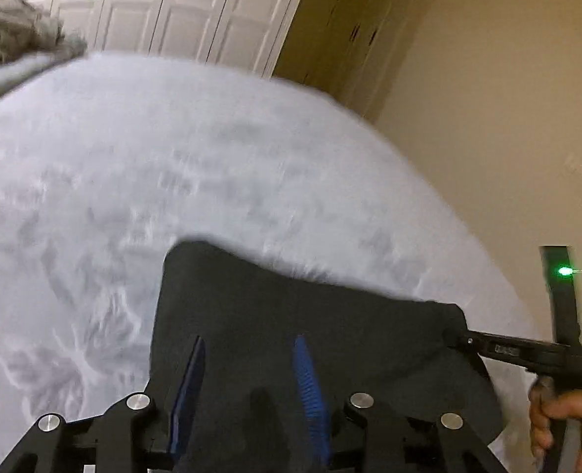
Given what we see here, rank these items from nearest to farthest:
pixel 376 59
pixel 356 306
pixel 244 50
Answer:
pixel 356 306, pixel 244 50, pixel 376 59

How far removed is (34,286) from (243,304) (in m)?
0.18

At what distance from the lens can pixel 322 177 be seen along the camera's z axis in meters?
0.57

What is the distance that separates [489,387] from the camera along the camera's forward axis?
0.805ft

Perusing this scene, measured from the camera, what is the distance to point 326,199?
0.50 m

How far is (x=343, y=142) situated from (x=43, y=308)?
0.80m

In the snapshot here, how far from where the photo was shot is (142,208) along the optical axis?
32.1cm

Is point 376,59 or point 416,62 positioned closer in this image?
point 416,62

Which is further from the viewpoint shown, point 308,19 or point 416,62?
point 308,19

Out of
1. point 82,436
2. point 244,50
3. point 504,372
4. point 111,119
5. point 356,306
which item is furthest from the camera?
point 244,50

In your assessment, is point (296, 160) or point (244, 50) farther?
point (244, 50)

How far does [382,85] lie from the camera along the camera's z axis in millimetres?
2768

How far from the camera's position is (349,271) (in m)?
0.37

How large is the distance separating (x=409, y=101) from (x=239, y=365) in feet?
9.17

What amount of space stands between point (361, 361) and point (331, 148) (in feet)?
2.00

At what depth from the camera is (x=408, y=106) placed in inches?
95.30

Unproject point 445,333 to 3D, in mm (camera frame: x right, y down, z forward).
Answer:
(161, 93, 275)

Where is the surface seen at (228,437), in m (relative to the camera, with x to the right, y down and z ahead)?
(-0.032, 0.113, 0.144)

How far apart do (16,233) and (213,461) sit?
28.4 cm

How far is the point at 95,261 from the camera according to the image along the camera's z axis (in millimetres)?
236

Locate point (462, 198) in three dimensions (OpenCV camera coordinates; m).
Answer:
(1.188, -0.286, 1.886)

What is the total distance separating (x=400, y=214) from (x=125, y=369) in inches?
20.95

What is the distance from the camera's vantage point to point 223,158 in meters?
0.49
